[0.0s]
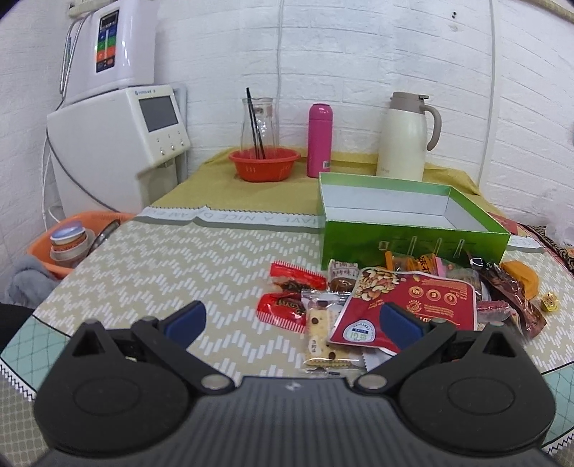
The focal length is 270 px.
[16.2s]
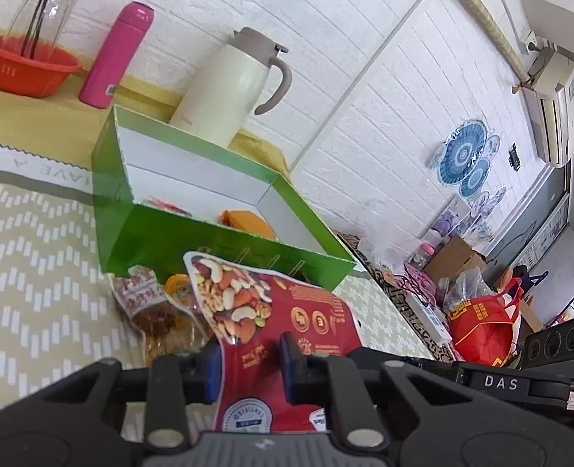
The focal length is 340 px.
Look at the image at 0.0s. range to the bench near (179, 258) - 34.3 cm
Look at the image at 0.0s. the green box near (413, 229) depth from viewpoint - 30.0 cm
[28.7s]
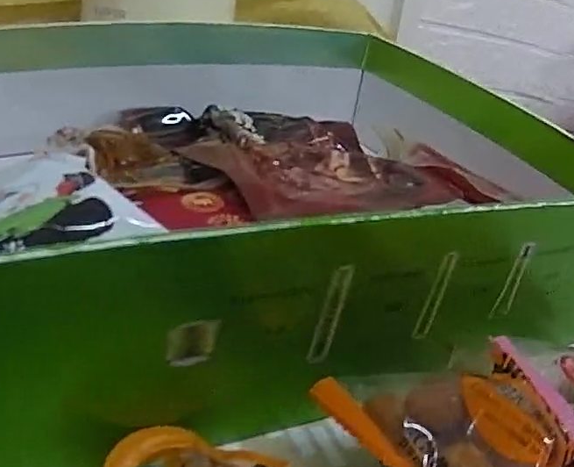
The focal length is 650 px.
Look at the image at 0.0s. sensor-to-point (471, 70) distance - 56.3 cm
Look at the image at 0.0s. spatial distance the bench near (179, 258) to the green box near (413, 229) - 30.6 cm
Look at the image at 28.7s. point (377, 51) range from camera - 38.3 cm
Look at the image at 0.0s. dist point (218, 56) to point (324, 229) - 67.6 cm
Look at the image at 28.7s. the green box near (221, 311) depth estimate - 14.5 cm
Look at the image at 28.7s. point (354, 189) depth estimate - 25.5 cm
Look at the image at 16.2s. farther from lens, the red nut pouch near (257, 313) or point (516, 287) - point (516, 287)
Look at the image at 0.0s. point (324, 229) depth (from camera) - 31.0 cm
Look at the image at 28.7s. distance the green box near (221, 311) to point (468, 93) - 23.4 cm
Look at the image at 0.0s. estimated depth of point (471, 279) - 25.8 cm
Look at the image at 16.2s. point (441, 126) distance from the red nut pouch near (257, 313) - 117.9 cm
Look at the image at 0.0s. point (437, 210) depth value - 49.9 cm
